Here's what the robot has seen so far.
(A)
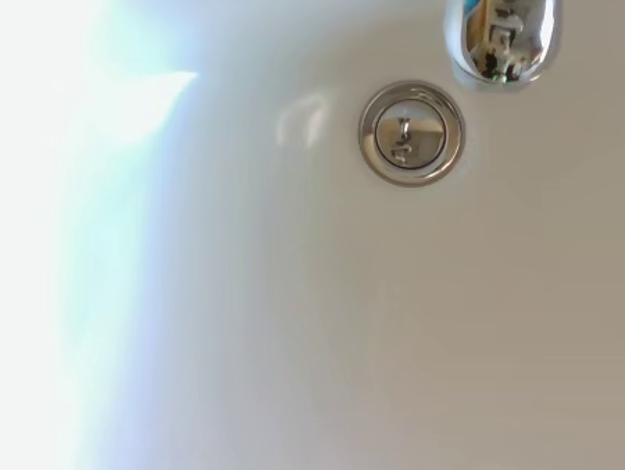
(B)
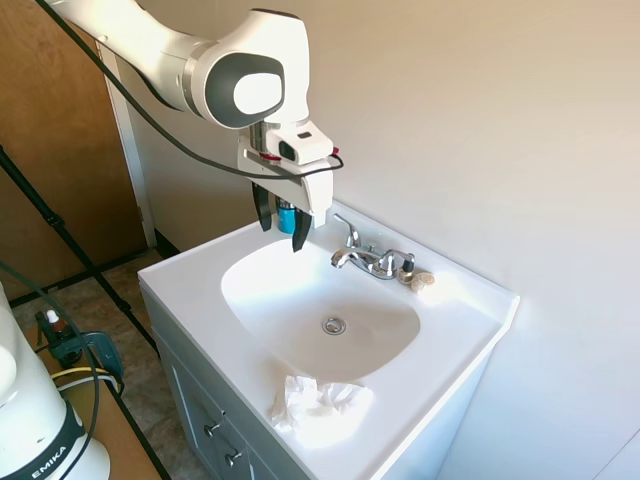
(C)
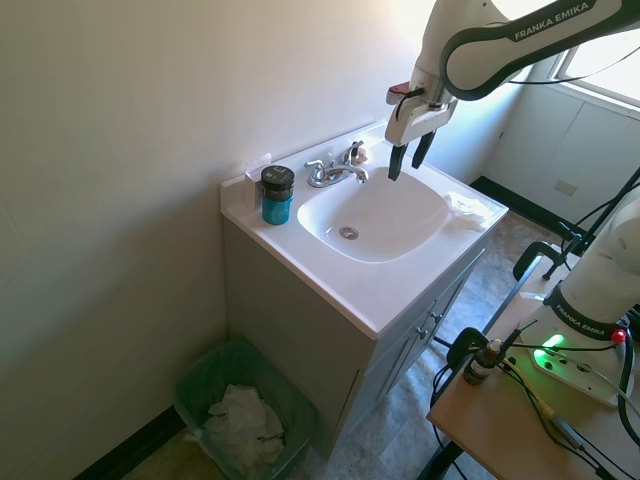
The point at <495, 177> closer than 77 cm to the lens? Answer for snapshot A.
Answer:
yes
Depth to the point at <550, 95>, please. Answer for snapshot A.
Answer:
roughly 37.2 cm
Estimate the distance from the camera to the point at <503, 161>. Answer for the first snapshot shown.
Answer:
roughly 37.2 cm
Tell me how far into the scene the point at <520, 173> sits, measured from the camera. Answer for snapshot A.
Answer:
roughly 37.2 cm
